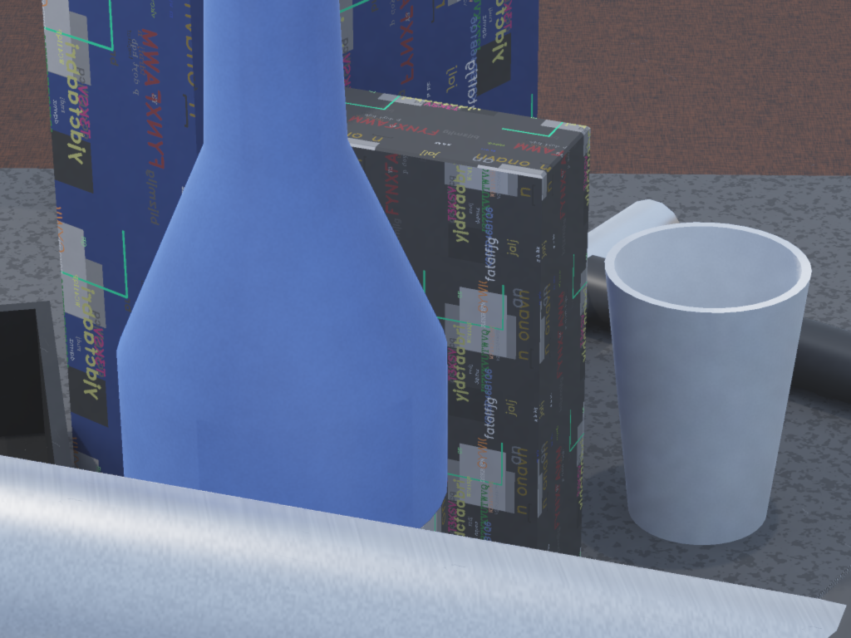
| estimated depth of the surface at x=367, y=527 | 569 millimetres |
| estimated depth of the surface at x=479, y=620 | 558 millimetres |
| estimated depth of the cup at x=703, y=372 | 908 millimetres |
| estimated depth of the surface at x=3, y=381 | 996 millimetres |
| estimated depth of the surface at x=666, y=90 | 3326 millimetres |
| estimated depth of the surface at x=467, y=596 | 561 millimetres |
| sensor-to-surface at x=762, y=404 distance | 921 millimetres |
